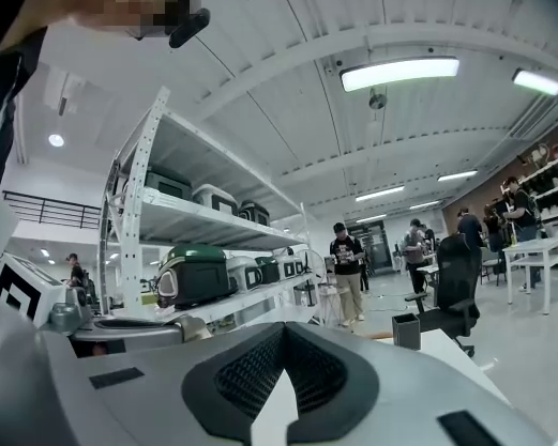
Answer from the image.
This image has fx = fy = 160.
the spot at (365, 125) depth (m): 1.90
the spot at (295, 182) depth value (m): 2.89
the spot at (378, 194) camera range (m): 3.21
